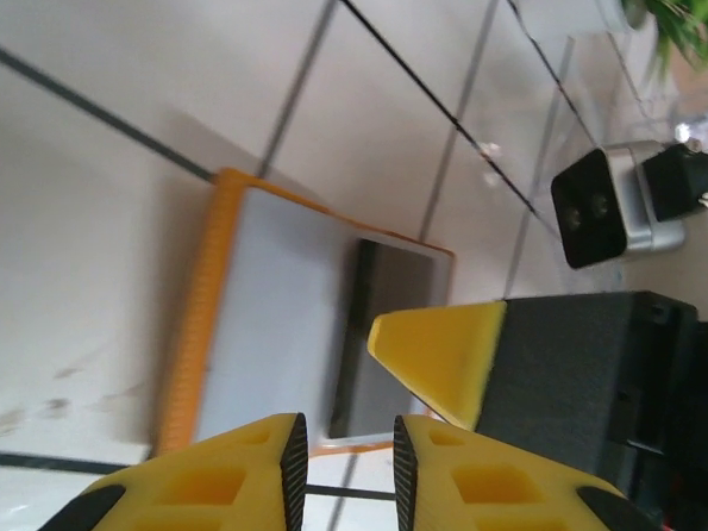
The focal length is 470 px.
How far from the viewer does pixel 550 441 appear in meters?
0.122

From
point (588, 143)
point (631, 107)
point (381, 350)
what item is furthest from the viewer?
point (631, 107)

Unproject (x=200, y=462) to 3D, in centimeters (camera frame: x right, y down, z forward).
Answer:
(-2.4, 3.0, 7.1)

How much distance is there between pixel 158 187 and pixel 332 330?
87mm

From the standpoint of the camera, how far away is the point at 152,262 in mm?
152

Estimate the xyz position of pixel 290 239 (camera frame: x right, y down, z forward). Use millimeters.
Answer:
(-23, -9, 171)

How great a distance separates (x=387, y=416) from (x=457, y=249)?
0.106 metres

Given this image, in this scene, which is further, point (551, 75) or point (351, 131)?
point (551, 75)

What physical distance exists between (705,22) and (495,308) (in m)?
0.233

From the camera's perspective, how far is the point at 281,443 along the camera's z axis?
7.7 centimetres

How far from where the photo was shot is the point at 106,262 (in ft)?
0.465

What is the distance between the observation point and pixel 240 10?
16.7 cm

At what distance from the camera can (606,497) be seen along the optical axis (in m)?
0.062

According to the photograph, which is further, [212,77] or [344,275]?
[344,275]

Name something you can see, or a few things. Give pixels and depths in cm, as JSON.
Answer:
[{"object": "card holder", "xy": [275, 323], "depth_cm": 17.1}]

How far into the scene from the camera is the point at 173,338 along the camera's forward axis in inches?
6.21

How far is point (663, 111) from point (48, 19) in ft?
1.978

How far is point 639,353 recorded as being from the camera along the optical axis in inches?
5.38
